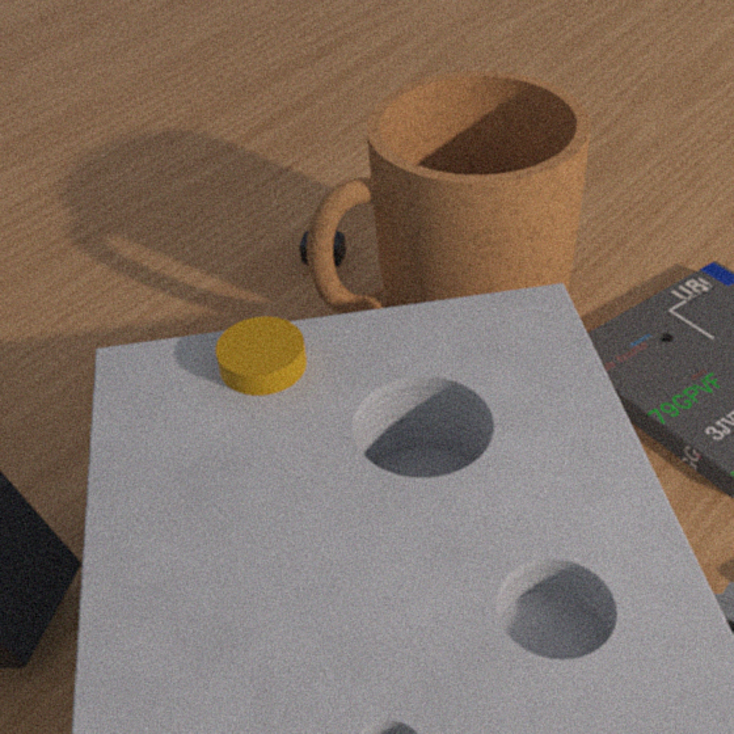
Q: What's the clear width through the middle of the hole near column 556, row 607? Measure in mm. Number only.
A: 30
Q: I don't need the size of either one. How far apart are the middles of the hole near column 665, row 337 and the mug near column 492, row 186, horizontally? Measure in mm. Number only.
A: 81
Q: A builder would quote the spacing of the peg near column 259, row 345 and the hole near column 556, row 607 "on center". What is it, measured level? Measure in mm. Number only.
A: 124
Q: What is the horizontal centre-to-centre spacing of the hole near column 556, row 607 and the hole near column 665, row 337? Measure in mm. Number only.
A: 183
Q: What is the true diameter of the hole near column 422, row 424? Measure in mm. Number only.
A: 42
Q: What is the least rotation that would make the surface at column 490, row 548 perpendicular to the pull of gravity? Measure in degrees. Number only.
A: 0
